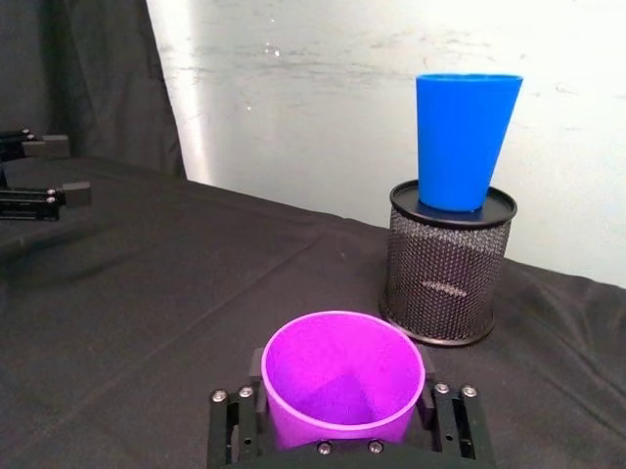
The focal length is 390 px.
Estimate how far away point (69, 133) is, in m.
0.775
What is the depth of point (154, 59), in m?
0.830
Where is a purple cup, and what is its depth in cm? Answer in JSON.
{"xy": [342, 375], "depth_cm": 16.4}
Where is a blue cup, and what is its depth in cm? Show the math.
Position in the image: (467, 142)
Endpoints: (417, 143), (502, 143)
Apparent span = 502 − 417 = 85 px
Physical span ≈ 5.1 cm
Distance = focal length × physical span / apparent span = 390 × 5.1 / 85 = 23.4 cm
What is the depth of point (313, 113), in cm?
78.6
